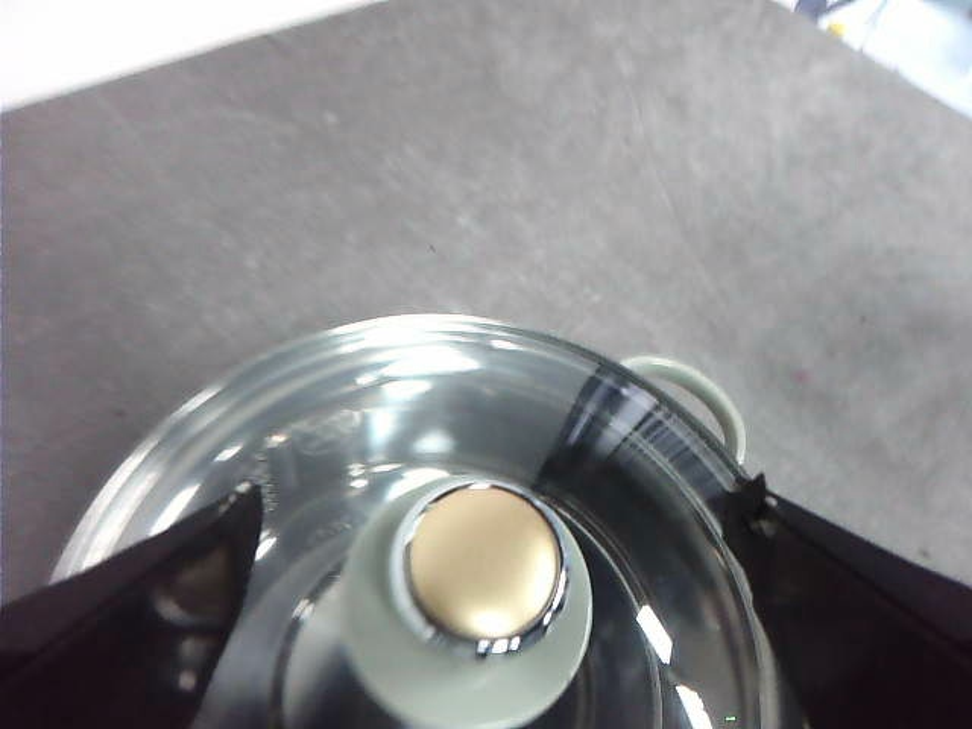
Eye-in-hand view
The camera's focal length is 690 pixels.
- i want the lid at pixel (x=397, y=395) where the knob at pixel (x=483, y=570) is. how far left/right, up/down and forward/back in camera terms? Give it in meters. Round it. Use signs: + is right and up and forward.
= +0.04, -0.04, -0.12
- Does the width of the knob exceed 0.06 meters? (yes/no)
= no
